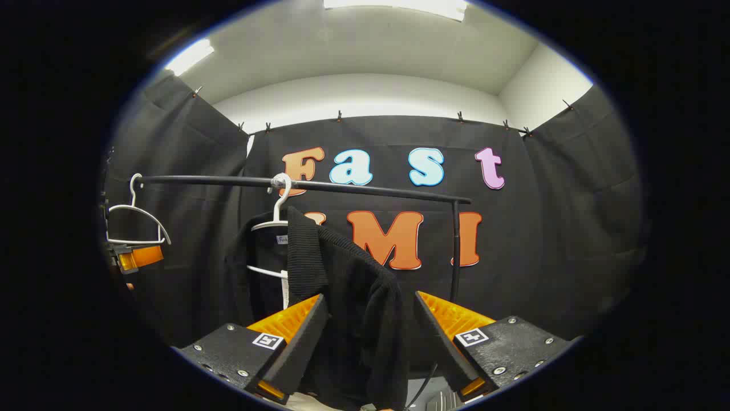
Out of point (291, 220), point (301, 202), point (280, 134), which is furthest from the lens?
point (280, 134)

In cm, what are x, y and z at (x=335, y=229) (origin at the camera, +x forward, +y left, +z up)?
(93.6, 16.6, -11.4)

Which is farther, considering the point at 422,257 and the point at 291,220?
the point at 422,257

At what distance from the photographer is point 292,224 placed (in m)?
0.262

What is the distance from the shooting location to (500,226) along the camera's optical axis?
0.822 metres

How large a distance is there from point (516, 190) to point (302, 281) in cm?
124.2

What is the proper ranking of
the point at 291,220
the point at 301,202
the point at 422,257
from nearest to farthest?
the point at 291,220
the point at 422,257
the point at 301,202

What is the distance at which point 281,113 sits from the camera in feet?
4.533

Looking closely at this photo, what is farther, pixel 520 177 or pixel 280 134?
pixel 280 134

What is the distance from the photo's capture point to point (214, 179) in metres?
0.266

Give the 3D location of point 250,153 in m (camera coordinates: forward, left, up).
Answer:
(1.175, 0.938, 0.518)

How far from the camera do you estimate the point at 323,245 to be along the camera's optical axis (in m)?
0.253

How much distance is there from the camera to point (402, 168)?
101.7 cm

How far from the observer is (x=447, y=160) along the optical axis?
39.18 inches

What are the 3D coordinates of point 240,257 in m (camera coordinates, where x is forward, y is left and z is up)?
(0.292, 0.255, -0.108)

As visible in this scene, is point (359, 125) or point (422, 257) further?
point (359, 125)

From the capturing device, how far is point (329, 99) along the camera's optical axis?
142.4cm

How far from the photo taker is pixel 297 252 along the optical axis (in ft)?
0.773

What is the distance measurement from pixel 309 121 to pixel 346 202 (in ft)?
2.946

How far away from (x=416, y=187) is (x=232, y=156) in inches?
51.50

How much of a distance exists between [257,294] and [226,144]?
51.07 inches

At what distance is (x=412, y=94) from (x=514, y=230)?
1.639 m

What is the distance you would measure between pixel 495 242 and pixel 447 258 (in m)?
0.315
